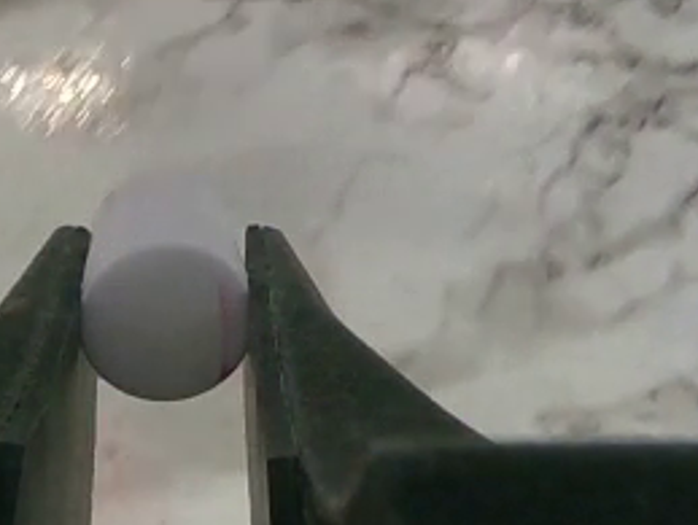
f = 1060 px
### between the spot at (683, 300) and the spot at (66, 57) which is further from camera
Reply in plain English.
Between the spot at (683, 300) and the spot at (66, 57), the greater distance from the camera belongs to the spot at (683, 300).

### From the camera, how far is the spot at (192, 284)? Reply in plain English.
The spot at (192, 284) sits 12.1 centimetres from the camera.

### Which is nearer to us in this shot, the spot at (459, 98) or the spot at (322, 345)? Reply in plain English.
The nearer to the camera, of the spot at (459, 98) and the spot at (322, 345), is the spot at (322, 345).

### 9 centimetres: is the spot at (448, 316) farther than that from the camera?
yes

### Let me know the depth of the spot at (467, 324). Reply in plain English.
The image puts the spot at (467, 324) at a depth of 19.8 centimetres.

